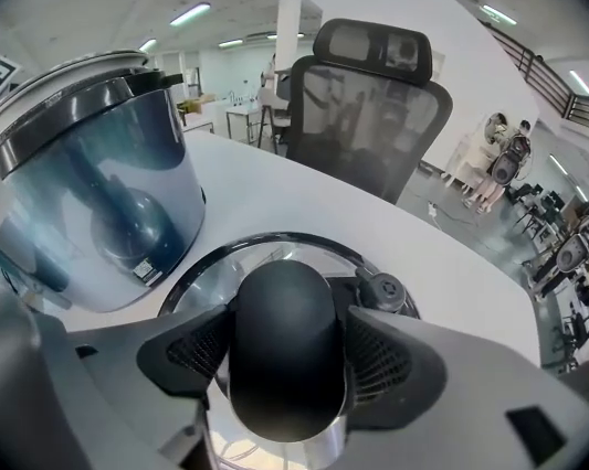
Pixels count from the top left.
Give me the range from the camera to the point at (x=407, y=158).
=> 44.3cm.
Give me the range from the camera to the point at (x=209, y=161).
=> 35.7cm.
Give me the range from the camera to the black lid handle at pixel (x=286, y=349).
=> 7.2cm.
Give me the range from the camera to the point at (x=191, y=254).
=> 18.8cm.
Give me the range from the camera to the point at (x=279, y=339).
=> 7.2cm.
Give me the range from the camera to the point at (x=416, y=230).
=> 24.7cm.
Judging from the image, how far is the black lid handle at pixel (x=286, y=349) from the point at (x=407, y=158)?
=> 59.5cm.
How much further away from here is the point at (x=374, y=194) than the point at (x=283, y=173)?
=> 22.1cm.
